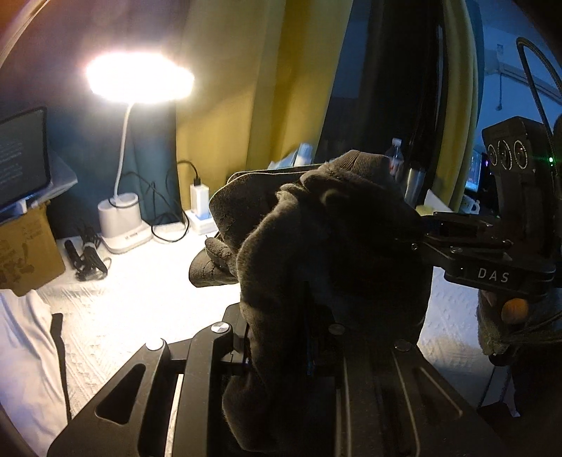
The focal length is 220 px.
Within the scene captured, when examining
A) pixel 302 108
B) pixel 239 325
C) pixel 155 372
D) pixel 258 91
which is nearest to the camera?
pixel 155 372

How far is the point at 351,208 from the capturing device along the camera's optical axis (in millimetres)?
124

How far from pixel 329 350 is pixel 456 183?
97.3 cm

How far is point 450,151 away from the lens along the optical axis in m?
0.647

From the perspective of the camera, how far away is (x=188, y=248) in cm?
36.5

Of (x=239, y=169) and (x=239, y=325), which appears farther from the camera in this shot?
(x=239, y=169)

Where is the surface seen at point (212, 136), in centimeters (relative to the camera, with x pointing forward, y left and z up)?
(37.9, 13.5, 18.6)

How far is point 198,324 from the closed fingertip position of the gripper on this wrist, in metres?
0.165

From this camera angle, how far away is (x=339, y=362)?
0.066 m

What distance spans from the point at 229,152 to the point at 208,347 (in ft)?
1.356

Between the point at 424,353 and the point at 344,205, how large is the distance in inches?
10.46

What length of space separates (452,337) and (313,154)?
0.465 meters

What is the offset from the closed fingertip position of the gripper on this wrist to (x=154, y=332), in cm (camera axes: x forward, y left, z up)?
(7.6, 15.2, -8.5)

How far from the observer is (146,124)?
0.982 feet

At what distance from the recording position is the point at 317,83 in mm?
377

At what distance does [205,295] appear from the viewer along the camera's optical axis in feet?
0.912

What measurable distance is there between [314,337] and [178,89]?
0.335m

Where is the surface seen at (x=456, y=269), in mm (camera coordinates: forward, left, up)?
(87, -94, -20)

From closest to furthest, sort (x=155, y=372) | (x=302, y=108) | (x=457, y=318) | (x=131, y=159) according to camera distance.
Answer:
1. (x=155, y=372)
2. (x=457, y=318)
3. (x=131, y=159)
4. (x=302, y=108)

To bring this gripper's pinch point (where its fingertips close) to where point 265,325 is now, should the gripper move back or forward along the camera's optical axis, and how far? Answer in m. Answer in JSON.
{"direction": "back", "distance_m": 0.050}

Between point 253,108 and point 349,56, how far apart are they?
77.8 centimetres

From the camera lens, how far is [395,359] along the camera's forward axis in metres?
0.060

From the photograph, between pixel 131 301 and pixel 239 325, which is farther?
pixel 131 301

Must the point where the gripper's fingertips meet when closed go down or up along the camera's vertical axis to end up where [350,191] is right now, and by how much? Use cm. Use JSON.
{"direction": "up", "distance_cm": 5.8}

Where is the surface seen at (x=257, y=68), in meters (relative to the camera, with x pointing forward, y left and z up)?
(0.312, 0.044, 0.302)

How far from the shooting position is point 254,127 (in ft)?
1.373
